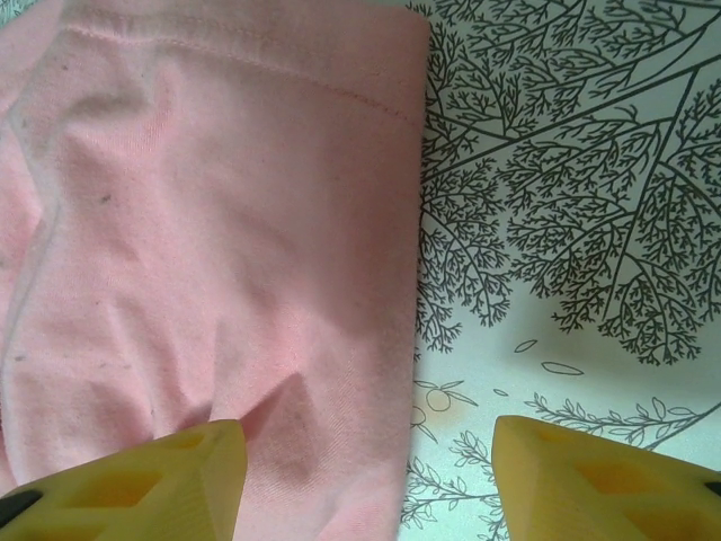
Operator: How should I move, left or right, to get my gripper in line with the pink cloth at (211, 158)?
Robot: Left, that's it.
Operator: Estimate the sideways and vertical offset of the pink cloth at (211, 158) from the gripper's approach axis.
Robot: You'd move 41 millimetres left and 49 millimetres up.
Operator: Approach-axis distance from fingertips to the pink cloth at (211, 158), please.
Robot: It's 49 millimetres.
